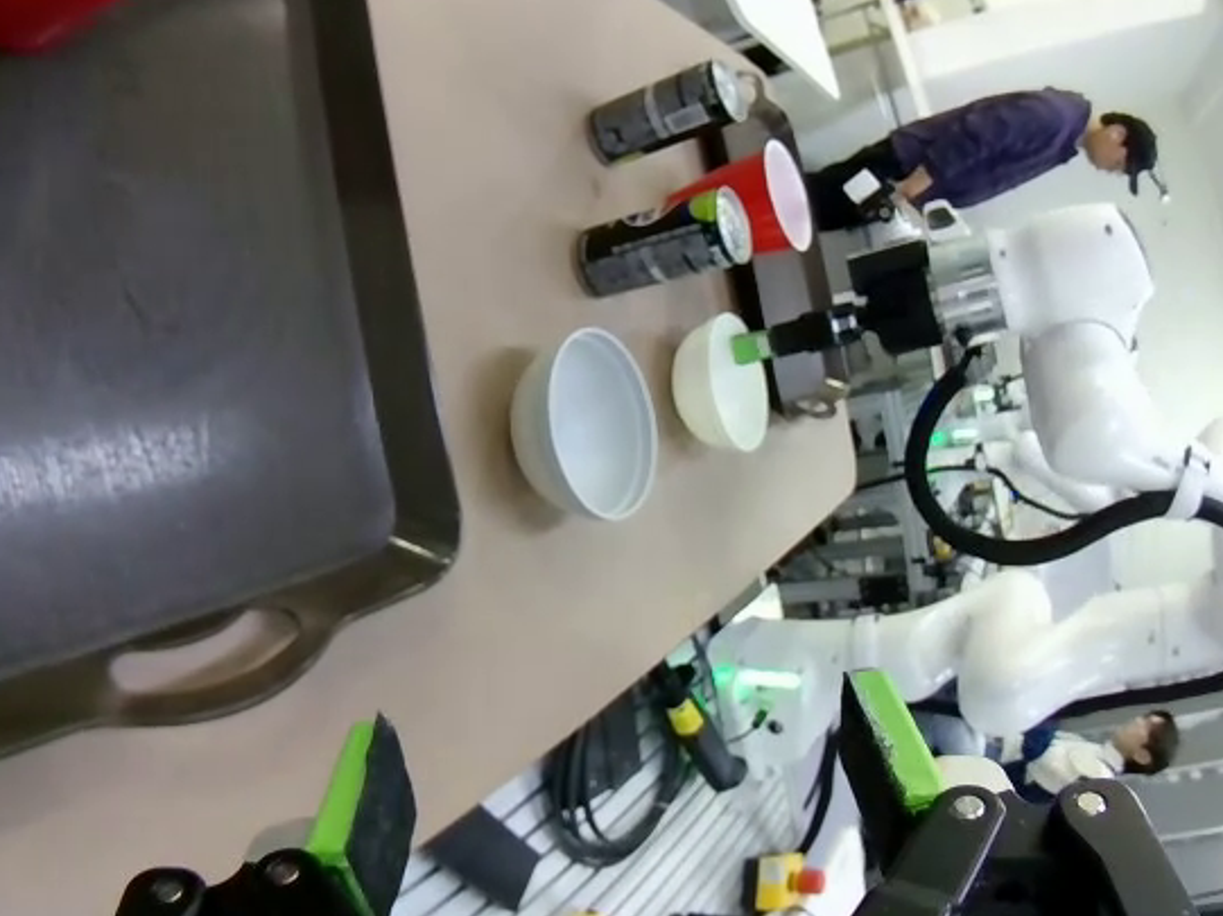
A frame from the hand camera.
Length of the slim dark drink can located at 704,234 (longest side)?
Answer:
11.9 centimetres
